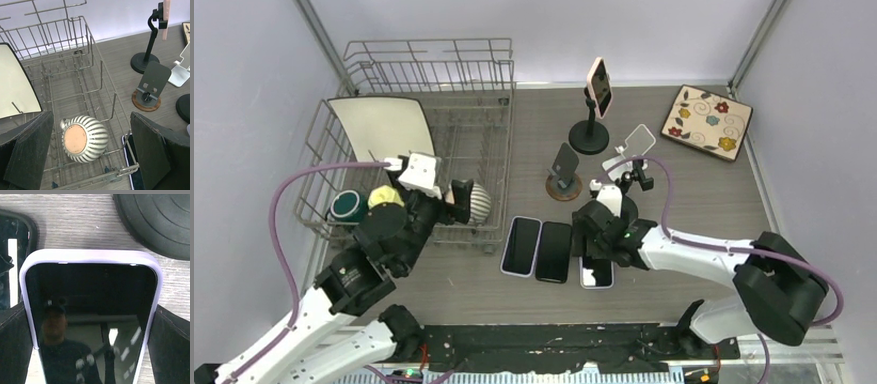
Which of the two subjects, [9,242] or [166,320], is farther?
[9,242]

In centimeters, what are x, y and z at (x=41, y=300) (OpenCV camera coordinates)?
(-3.0, 0.6, 11.2)

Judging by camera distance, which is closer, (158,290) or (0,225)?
(158,290)

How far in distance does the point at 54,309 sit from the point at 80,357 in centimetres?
4.2

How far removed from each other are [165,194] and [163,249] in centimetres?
3.6

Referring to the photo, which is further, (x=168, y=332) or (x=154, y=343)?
(x=154, y=343)

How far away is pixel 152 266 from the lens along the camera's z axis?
10.1cm

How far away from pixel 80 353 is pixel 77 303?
0.041 meters

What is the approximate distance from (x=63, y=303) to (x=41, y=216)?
0.076m

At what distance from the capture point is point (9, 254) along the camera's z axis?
14.9 cm

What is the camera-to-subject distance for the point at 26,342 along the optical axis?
0.126 metres

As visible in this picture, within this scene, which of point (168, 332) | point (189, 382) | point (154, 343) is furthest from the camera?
point (154, 343)

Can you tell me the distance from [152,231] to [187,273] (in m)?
0.046

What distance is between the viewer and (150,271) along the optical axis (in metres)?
0.103

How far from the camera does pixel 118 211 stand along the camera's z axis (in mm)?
140

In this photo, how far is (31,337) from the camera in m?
0.135

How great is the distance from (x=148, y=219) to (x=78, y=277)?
6.5 centimetres

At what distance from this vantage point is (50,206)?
0.147 m

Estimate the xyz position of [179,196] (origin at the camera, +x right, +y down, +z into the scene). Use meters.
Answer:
(0.054, -0.058, 0.124)

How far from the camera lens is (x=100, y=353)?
13.5cm

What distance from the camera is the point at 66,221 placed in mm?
150

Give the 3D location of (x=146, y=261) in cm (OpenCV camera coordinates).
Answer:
(2.6, -1.4, 10.0)

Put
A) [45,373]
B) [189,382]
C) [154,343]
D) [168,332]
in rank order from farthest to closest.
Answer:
[45,373], [154,343], [168,332], [189,382]
